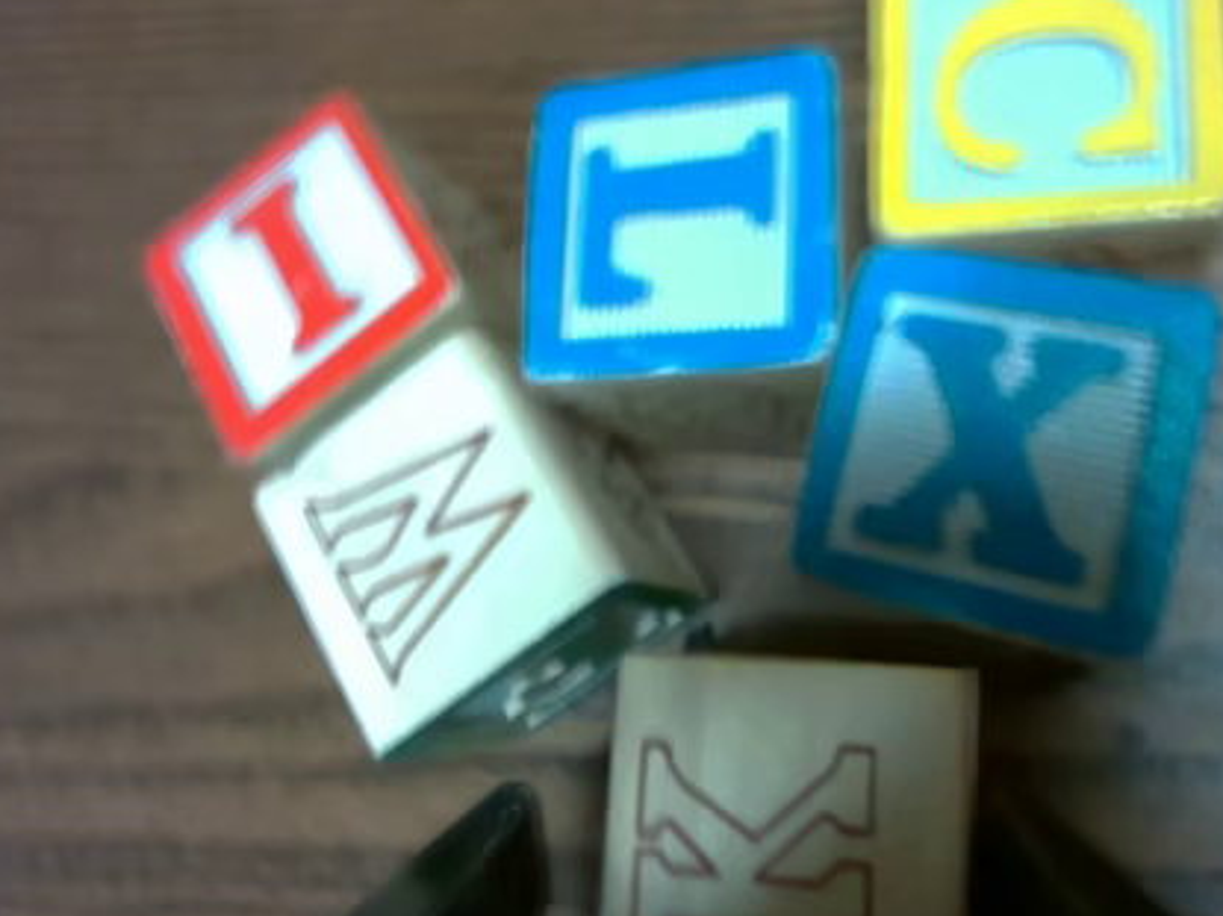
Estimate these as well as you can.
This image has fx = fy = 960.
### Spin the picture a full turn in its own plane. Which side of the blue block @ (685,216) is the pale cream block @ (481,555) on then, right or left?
left

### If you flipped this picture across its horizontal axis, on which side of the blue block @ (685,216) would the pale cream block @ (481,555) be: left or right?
left

